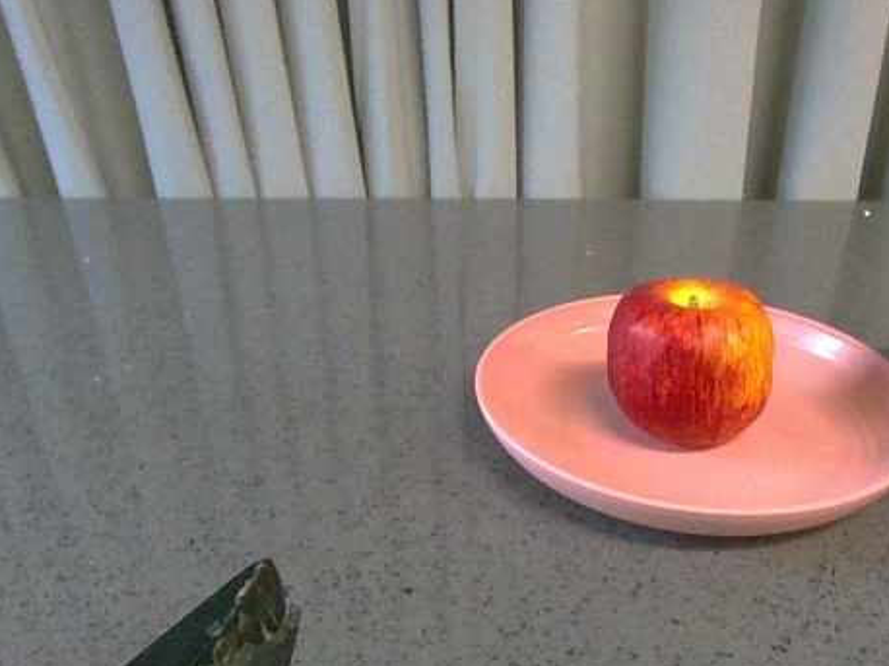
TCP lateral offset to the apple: 55 millimetres to the right
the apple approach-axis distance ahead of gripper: 188 millimetres
